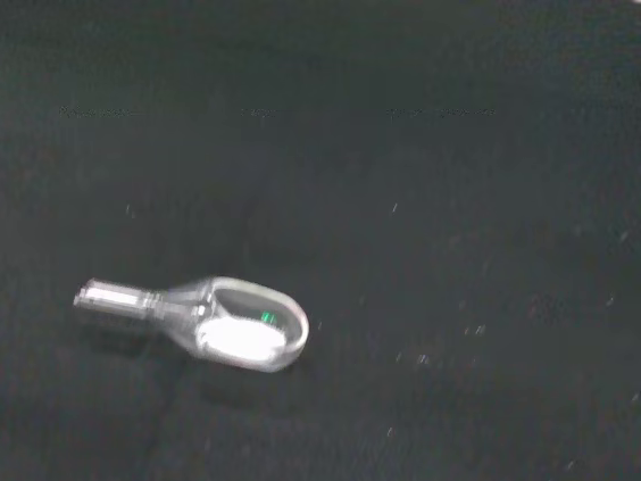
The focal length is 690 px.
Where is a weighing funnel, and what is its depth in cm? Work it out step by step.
Location: (199, 324)
Endpoints: (80, 290), (307, 337)
Size in the image = sqrt((307 - 80)^2 + (337 - 290)^2) = 232 px
Actual size ≈ 11.0 cm
Depth = focal length * actual size / size in the image = 690 * 11.0 / 232 = 32.7 cm
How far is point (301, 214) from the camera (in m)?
0.415
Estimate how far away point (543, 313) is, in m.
0.362
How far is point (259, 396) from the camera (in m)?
0.303
